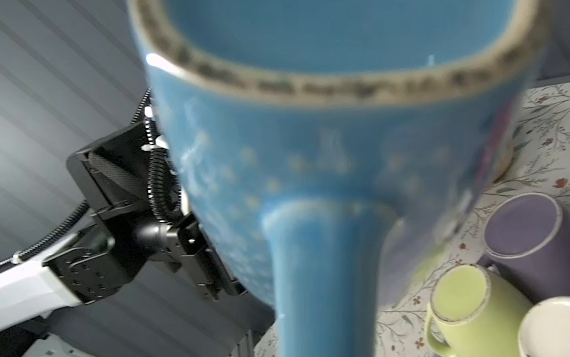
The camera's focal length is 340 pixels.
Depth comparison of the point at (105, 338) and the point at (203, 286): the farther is the point at (105, 338).
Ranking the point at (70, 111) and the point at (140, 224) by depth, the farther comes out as the point at (70, 111).
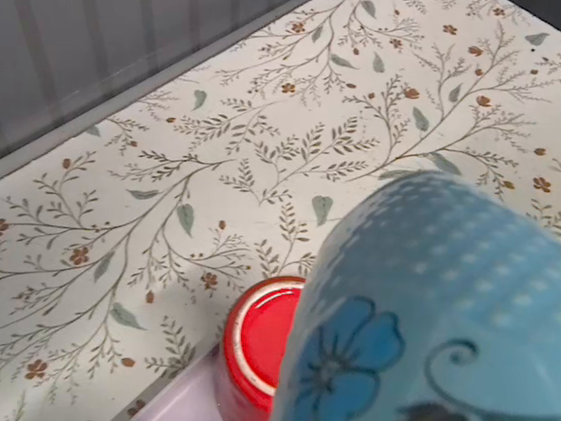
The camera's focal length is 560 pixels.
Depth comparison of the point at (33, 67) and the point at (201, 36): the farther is the point at (201, 36).
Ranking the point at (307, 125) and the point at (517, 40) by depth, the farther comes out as the point at (517, 40).
